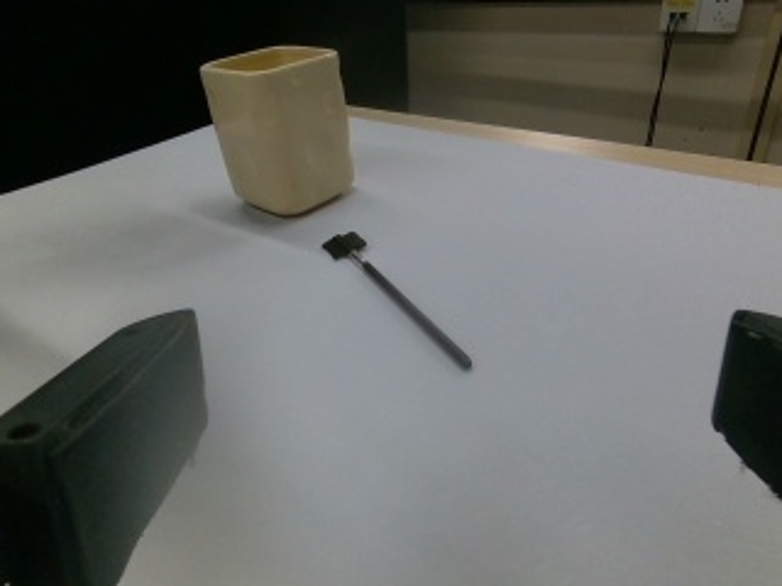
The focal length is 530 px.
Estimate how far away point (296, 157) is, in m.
0.39
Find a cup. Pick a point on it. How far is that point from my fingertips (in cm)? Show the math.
Where the fingertips would meet: at (451, 322), depth ≈ 11.2 cm
Cup: at (274, 96), depth ≈ 36.0 cm
Ahead = object depth - fingertip depth = 36.0 - 11.2 = 24.8 cm
Right of the fingertips ≈ -10.0 cm
Down from the fingertips ≈ -13.9 cm
Straight-line distance = √(ahead² + right² + down²) = √(24.8² + (-10.0)² + (-13.9)²) = 30.1 cm
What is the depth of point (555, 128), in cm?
156.1
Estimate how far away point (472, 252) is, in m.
0.34
